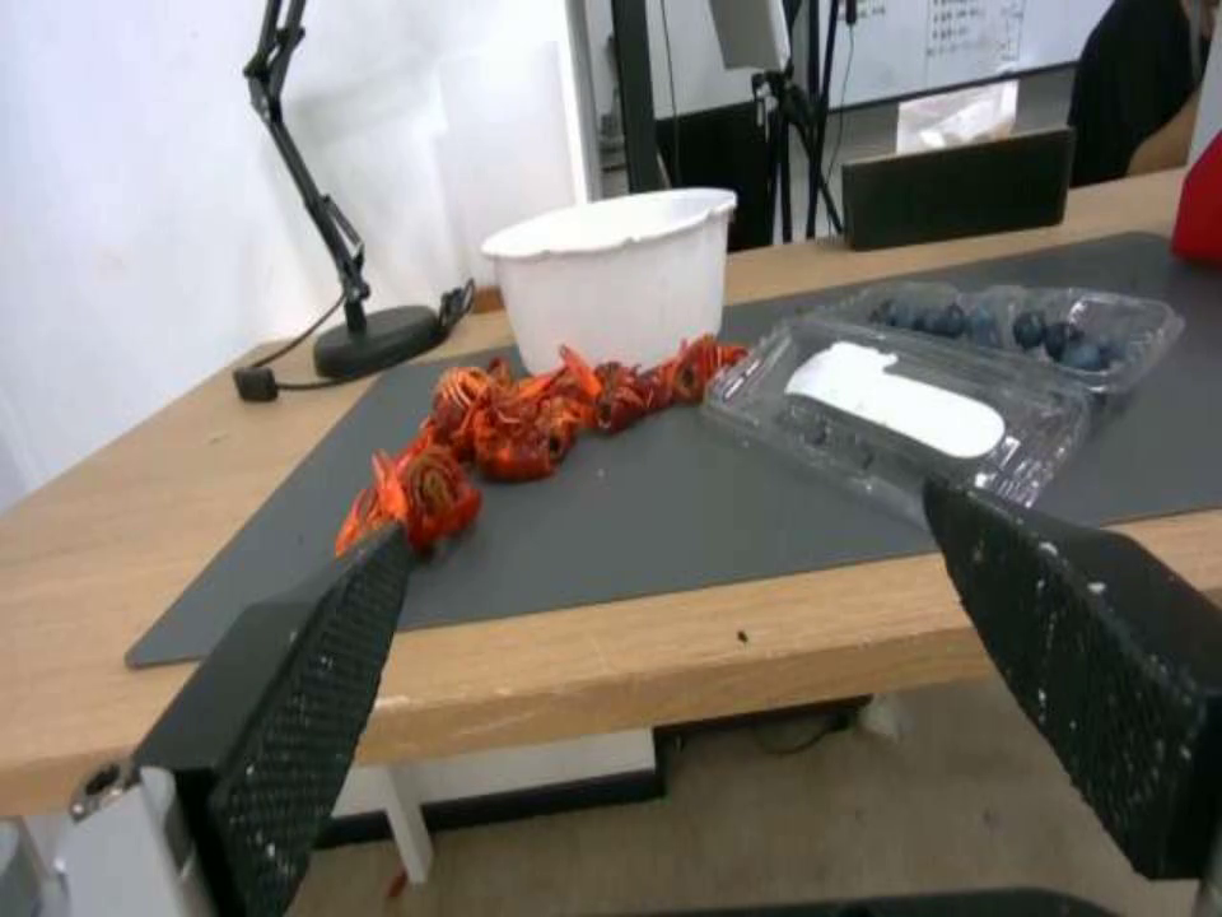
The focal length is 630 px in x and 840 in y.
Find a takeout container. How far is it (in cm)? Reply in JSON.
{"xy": [618, 278], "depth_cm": 46.5}
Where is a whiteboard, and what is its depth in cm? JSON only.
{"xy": [914, 46], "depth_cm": 231.8}
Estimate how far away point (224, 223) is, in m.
0.834
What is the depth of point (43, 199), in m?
0.824
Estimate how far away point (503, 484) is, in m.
0.401
